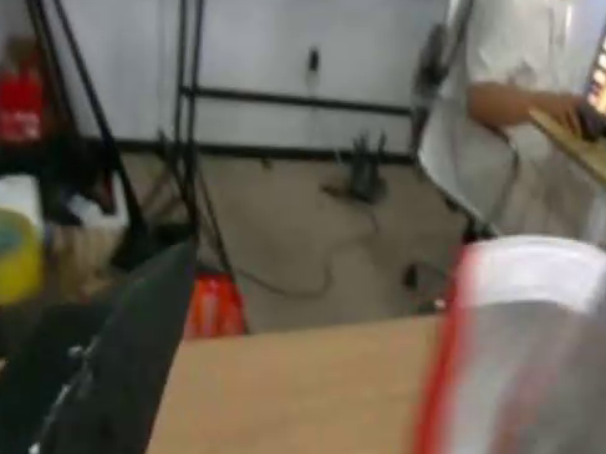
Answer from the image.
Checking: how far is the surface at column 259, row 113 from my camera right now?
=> Around 10.4 feet.
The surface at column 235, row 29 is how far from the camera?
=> Around 9.8 feet.
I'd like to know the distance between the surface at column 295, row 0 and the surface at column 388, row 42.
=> Around 1.9 feet.
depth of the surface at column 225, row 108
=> Around 10.2 feet.
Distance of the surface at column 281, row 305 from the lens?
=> Around 7.8 feet.
